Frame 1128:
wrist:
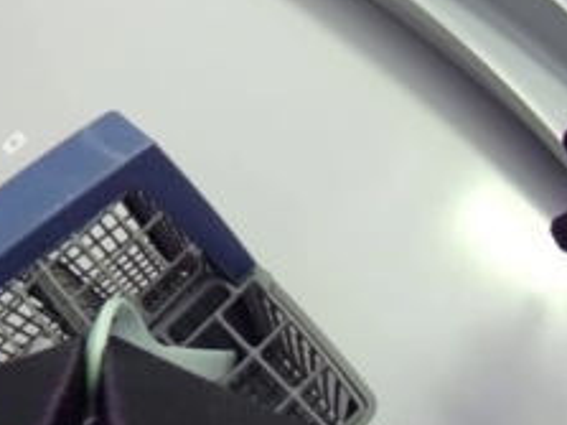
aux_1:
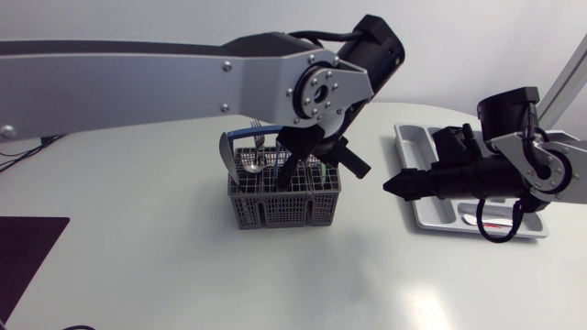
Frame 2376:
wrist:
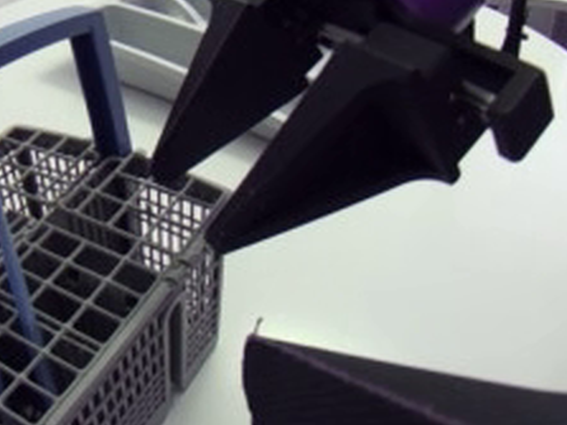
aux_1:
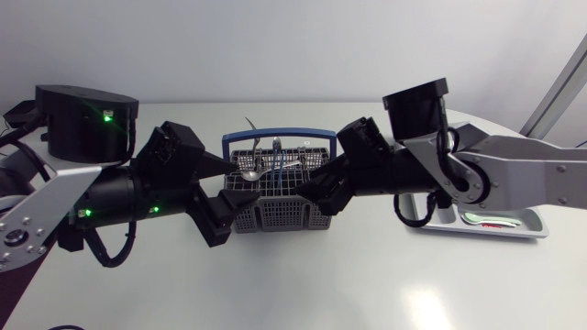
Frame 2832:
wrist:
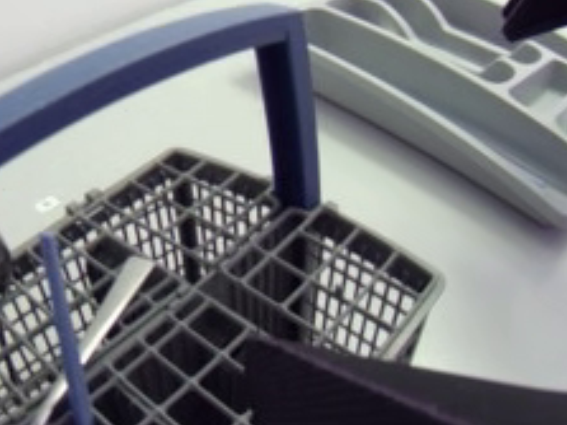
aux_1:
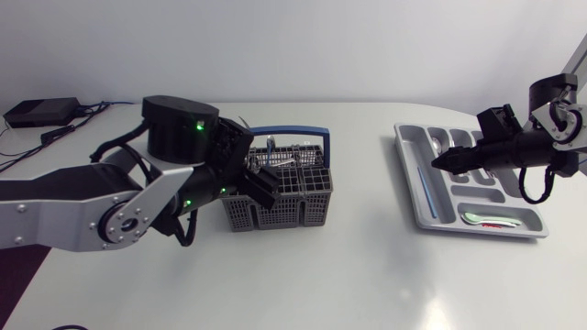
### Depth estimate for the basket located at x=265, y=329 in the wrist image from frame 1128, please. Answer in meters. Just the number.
0.196

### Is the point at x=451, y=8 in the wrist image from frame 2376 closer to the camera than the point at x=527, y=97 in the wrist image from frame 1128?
yes

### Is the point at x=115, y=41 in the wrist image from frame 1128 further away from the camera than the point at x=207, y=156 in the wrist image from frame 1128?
yes

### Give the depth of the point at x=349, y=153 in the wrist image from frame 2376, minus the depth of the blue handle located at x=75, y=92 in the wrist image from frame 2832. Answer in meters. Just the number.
0.060

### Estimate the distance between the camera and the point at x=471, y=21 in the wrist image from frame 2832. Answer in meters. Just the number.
0.659

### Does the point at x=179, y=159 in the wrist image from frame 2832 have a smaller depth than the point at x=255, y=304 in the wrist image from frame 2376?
yes

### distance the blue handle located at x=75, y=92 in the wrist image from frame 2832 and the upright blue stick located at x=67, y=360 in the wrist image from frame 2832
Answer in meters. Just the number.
0.077

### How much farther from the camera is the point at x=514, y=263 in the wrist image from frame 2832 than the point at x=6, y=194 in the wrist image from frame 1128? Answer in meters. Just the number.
0.273

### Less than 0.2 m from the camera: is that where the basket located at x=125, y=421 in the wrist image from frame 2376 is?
no

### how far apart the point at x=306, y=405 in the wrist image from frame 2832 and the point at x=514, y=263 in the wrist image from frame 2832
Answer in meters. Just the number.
0.339

